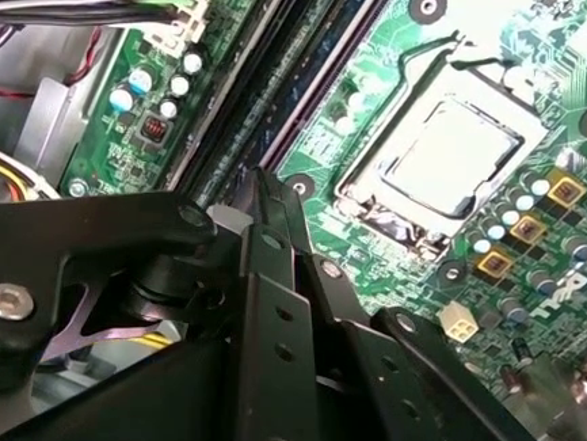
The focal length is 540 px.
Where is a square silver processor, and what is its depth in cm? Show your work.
Pixel: (452, 158)
Opposite edges: (418, 202), (484, 116)
Apparent size = sqrt((484 - 418)**2 + (202 - 116)**2) = 108 px
Actual size ~ 3.7 cm
Depth = focal length * actual size / apparent size = 540 * 3.7 / 108 = 18.5 cm
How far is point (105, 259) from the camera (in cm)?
9.5
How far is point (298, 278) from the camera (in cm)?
12.6
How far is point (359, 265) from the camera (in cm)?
22.2
